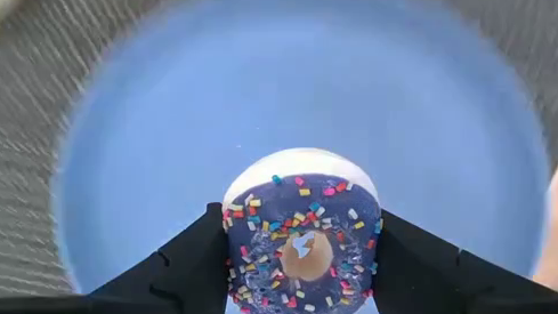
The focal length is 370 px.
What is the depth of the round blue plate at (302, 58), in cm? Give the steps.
True size ≈ 18.2 cm
Edge pixels: (69, 134), (533, 115)
Size in the image = sqrt((533 - 69)^2 + (134 - 115)^2) = 464 px
Depth = focal length * true size / size in the image = 370 * 18.2 / 464 = 14.5 cm
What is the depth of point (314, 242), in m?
0.09
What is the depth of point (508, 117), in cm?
14.2
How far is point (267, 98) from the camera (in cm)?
15.7
